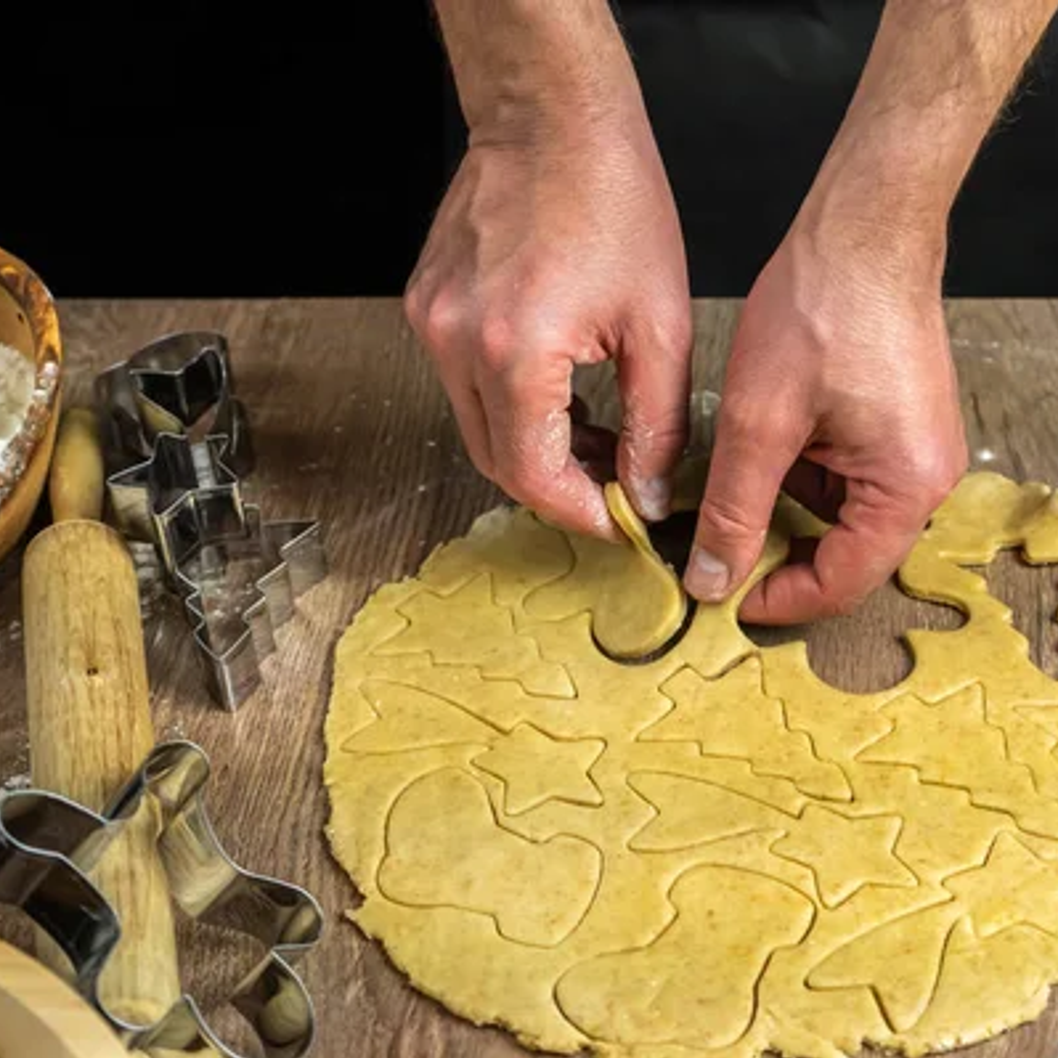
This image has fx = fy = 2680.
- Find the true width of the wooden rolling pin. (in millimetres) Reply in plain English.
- Around 41 millimeters across.
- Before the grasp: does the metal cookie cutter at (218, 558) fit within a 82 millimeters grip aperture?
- Yes
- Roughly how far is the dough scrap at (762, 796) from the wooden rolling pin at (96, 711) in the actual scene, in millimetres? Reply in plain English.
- About 242 millimeters.
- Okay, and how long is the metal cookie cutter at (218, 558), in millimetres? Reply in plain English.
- I'd guess 106 millimeters.
